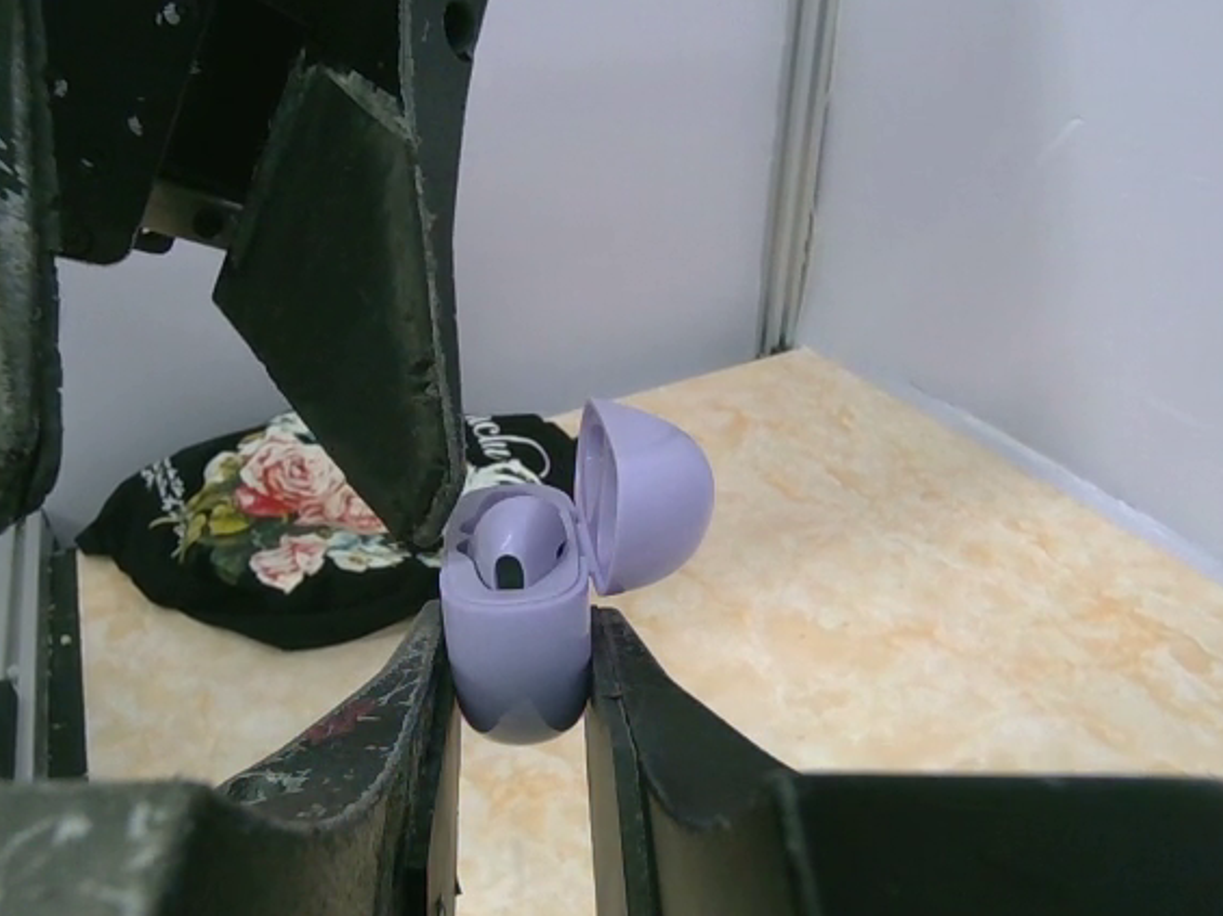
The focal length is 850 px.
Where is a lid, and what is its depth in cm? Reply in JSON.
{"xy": [643, 479], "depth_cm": 11.0}
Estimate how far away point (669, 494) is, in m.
0.11
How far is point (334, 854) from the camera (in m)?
0.05
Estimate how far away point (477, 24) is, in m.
0.14
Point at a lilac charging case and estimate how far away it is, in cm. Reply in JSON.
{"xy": [524, 548], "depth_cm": 11.2}
